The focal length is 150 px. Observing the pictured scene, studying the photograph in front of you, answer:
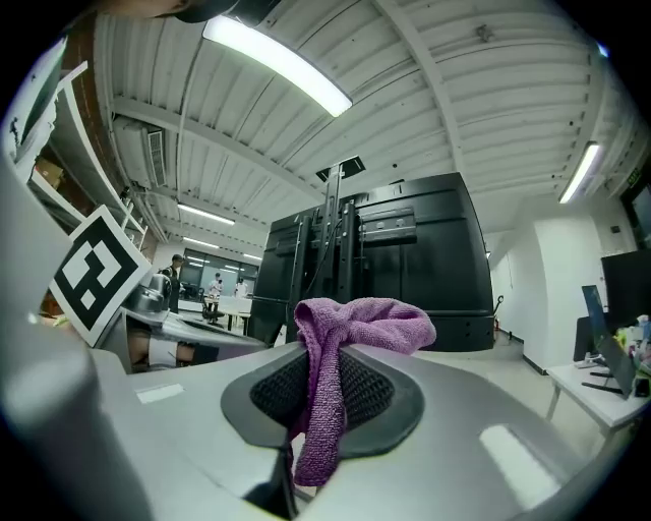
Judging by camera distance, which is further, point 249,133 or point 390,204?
point 249,133

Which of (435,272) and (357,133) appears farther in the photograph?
(357,133)

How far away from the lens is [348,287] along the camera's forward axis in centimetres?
46.7

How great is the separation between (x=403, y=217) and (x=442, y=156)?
1953 millimetres

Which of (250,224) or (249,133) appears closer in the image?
(249,133)

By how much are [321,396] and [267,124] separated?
2.126 meters

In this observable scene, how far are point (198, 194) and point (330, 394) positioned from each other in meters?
3.781

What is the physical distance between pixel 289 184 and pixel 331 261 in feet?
6.280

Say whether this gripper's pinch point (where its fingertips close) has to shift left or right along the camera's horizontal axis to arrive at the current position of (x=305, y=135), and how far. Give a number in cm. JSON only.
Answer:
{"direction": "left", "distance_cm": 23.0}

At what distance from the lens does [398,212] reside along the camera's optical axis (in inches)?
19.07

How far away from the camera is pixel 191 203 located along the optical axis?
2.477 m

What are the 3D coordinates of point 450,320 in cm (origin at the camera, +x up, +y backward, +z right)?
(-17.0, -36.5, 36.4)

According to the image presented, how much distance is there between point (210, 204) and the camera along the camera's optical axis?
9.006 feet

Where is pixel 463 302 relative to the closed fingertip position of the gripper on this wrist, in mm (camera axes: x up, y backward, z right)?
(-70, -259, 421)

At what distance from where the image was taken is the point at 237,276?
4.531 m

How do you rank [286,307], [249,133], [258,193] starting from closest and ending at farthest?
[286,307]
[249,133]
[258,193]

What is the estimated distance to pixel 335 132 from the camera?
4.632ft

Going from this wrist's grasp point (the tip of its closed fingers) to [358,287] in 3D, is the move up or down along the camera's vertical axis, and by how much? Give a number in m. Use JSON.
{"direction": "down", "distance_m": 0.039}

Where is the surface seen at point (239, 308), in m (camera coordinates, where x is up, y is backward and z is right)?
(-0.885, -2.622, -1.642)

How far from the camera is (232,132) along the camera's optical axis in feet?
4.408

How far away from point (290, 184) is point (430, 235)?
2053mm

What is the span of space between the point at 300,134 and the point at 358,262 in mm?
1766

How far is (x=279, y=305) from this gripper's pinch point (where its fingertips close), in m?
0.722

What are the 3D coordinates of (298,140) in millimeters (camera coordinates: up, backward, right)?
(1444, -1536, -330)

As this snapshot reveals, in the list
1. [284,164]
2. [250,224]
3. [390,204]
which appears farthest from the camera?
[250,224]

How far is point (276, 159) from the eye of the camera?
1.799 meters

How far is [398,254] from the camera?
20.79 inches
